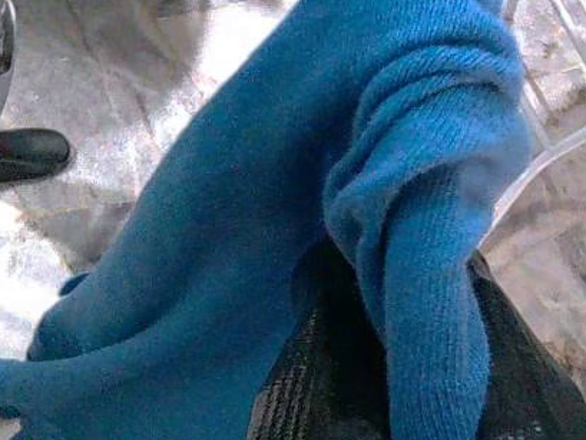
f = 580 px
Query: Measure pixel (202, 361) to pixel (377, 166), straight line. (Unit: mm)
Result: About 68 mm
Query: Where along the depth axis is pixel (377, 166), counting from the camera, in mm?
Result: About 61 mm
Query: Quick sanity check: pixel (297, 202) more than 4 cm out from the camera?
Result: Yes
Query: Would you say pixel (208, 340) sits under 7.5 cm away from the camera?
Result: No
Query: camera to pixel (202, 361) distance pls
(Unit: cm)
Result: About 11.5 cm
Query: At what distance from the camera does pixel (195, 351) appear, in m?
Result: About 0.113 m
